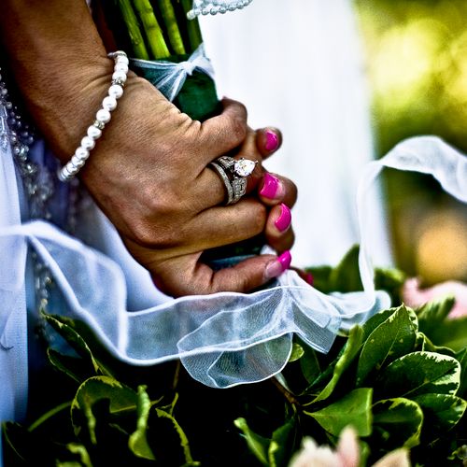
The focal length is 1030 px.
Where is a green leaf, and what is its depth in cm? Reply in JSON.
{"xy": [419, 375], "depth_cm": 41.7}
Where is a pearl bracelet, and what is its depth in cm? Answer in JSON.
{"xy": [99, 118], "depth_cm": 44.8}
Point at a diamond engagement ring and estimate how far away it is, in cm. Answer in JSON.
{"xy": [233, 176], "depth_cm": 47.8}
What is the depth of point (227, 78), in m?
0.555
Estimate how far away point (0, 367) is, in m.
0.432
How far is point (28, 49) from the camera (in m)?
0.443
